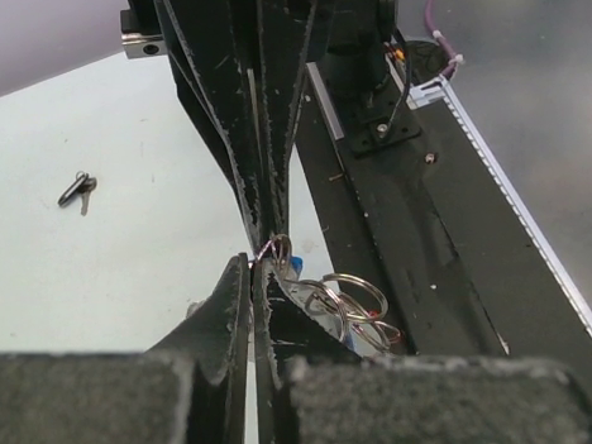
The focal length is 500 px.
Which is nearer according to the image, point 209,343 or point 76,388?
point 76,388

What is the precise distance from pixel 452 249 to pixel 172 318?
0.822 feet

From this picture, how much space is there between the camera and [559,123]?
0.467 meters

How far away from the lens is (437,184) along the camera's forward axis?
1.499 ft

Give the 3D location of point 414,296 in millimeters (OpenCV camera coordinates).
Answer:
(94, 60, 407)

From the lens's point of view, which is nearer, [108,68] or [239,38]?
[239,38]

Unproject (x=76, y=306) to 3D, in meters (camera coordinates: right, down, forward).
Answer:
(-0.217, 0.084, 0.474)

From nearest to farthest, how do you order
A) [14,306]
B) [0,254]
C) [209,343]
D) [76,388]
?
[76,388] < [209,343] < [14,306] < [0,254]

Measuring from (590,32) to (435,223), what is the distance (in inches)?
10.86

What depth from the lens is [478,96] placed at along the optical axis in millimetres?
504

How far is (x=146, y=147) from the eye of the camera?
0.576 meters

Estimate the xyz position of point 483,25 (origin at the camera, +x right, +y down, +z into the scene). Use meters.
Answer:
(0.208, -0.218, 0.557)

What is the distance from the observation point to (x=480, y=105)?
19.61 inches

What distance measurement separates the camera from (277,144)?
0.481 ft

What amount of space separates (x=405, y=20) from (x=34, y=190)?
492mm

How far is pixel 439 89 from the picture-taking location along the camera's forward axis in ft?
1.705

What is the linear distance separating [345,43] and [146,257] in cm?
28.1

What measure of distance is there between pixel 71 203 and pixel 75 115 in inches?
6.11

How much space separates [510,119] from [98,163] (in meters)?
0.454

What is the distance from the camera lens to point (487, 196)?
44.0 cm

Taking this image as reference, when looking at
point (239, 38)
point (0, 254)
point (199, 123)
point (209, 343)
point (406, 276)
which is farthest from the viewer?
point (0, 254)

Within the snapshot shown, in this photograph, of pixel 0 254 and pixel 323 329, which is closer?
pixel 323 329

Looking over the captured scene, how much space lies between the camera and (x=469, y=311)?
0.390 m
